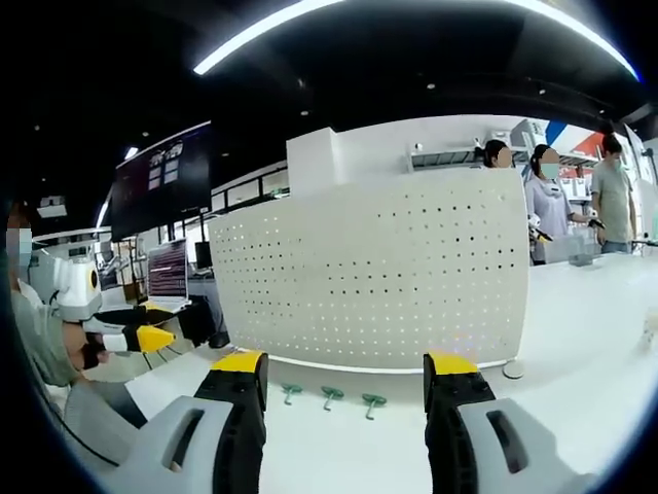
If you measured from the camera, would the surface at (x=474, y=353) or the surface at (x=302, y=103) be closer? the surface at (x=474, y=353)
What depth would a depth sensor at the camera report for the surface at (x=374, y=413), in centimetres? No need to be exact. Don't use digits. twenty-eight centimetres
depth of the surface at (x=210, y=216)
Answer in centimetres. No need to be exact. Don't use digits. four hundred sixty-five centimetres
dist the surface at (x=273, y=289) to the surface at (x=490, y=115), in centimetres? No need to be exact. Don't use digits. three hundred forty-eight centimetres
What's the z-distance of the surface at (x=273, y=289) from the camera, in centimetres? No need to be exact. Don't use digits. forty-five centimetres
Which is closer: the surface at (x=490, y=115), the surface at (x=190, y=174)? the surface at (x=190, y=174)
I'd like to know the distance between the surface at (x=210, y=216) and the surface at (x=190, y=174). Answer in centimetres. No need to be exact. Don't use digits. four hundred ninety-four centimetres
